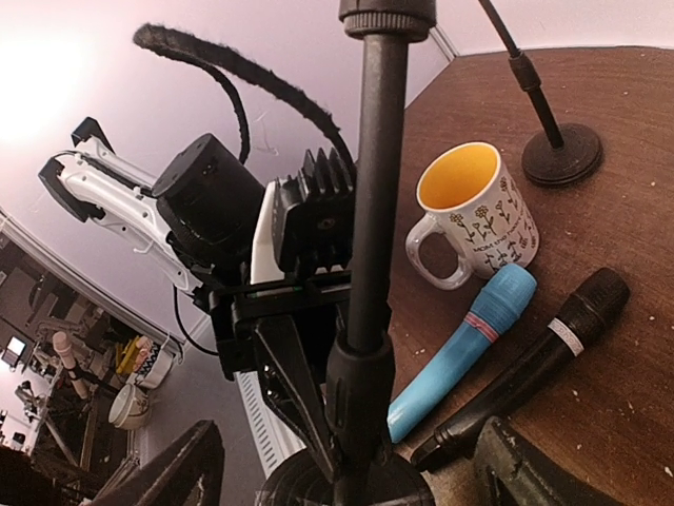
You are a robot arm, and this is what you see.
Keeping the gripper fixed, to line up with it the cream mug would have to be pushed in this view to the left.
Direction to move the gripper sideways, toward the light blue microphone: right.
